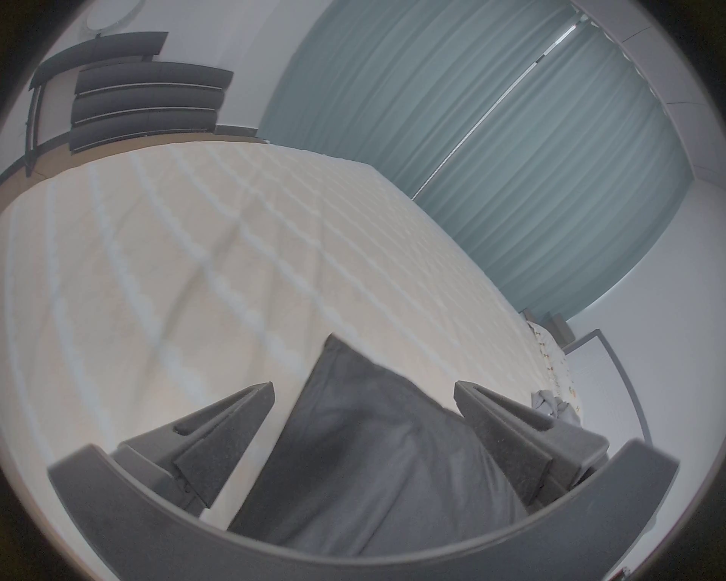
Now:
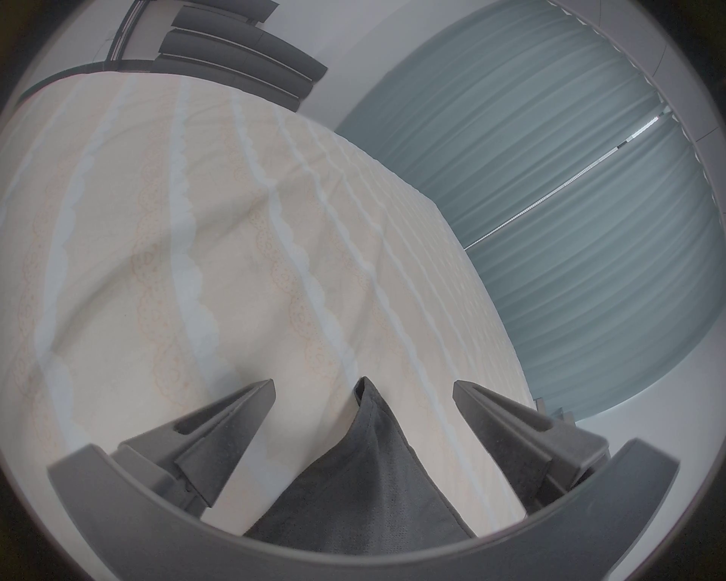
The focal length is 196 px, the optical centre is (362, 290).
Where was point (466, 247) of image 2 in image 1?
[415, 194]
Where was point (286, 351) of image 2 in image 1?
[280, 299]
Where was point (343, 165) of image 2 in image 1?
[276, 172]
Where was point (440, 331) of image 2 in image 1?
[385, 269]
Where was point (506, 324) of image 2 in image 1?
[472, 252]
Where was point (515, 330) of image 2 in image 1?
[483, 255]
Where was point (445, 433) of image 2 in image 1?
[403, 332]
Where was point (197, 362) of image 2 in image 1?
[241, 314]
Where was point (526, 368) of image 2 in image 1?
[504, 286]
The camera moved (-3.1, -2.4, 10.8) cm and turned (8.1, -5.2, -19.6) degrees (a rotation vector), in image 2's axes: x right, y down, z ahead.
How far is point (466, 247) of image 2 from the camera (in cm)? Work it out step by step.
Match in image 1: (415, 194)
Lens distortion: too large to triangulate
Depth ~ 126.7 cm
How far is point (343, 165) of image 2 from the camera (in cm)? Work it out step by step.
Match in image 1: (276, 172)
Lens distortion: too large to triangulate
Depth ~ 31.4 cm
